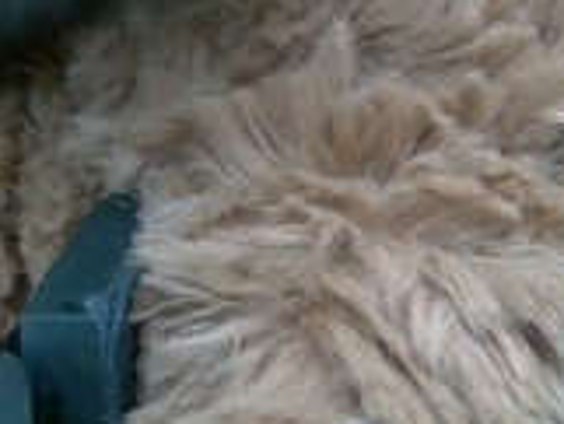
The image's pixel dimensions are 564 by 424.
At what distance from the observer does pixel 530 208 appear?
82mm

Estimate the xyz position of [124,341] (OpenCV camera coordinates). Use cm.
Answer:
(-1.6, 1.3, 7.9)

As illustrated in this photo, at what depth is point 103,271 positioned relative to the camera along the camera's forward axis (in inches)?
3.16

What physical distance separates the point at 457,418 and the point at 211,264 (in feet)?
0.096

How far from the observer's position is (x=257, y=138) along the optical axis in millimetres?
87

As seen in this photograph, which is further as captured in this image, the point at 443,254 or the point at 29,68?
the point at 29,68

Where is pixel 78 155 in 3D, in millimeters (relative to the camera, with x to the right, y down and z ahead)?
(-26, -7, 97)

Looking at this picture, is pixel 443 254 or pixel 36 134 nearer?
pixel 443 254

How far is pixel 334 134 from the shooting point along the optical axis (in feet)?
0.278

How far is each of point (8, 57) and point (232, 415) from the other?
6.2cm

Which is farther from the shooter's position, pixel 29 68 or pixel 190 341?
pixel 29 68

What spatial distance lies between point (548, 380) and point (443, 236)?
0.018 meters

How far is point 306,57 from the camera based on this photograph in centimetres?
8.9

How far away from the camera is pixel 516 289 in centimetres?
7.8

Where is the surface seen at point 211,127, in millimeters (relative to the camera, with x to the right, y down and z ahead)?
(-8, -10, 88)

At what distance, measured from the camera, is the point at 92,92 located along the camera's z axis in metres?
0.097

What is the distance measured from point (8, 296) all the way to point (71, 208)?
0.56 inches

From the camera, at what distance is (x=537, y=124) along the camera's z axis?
0.084 metres

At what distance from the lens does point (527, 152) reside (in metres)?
0.085
